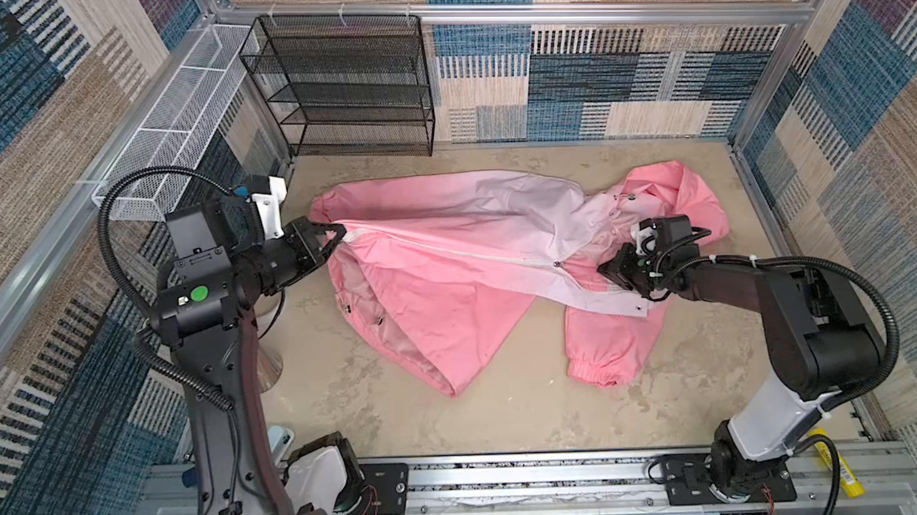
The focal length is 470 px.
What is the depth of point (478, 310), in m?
0.932
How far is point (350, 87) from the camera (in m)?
1.120
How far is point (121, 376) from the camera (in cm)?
72.1
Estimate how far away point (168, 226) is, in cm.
49.0
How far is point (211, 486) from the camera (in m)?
0.383
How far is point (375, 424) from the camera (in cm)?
81.6
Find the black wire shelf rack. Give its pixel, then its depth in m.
(337, 85), 1.119 m
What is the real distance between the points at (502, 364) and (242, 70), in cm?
73.7
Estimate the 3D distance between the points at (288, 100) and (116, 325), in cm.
60.0
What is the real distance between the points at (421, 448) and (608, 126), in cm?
85.5
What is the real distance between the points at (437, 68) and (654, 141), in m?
0.599
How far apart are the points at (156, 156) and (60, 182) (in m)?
0.135
